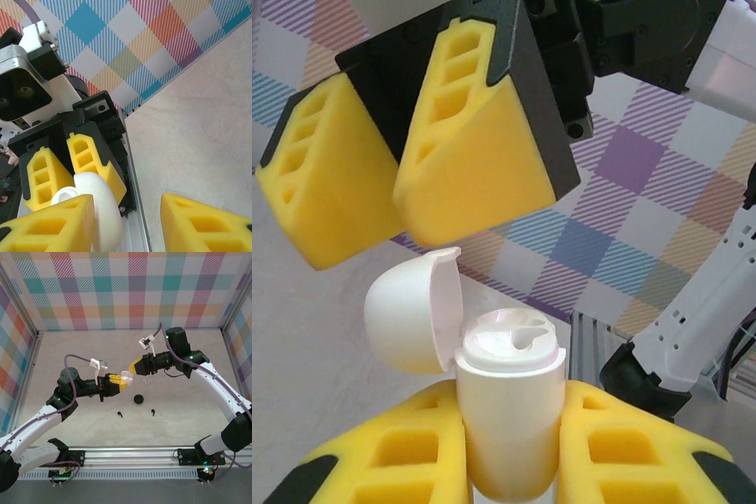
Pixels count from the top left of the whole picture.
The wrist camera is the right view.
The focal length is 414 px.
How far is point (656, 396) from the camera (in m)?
0.424
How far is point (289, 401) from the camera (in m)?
0.401
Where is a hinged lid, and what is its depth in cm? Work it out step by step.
Location: (405, 316)
Opposite edges: (413, 259), (413, 372)
Size in the image = 372 - 259 = 113 px
Real size ≈ 2.0 cm
Depth = focal length × real size / size in the image = 414 × 2.0 / 113 = 7.3 cm
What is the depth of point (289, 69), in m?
0.712
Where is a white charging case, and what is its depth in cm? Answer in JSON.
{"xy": [506, 419], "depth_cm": 6.9}
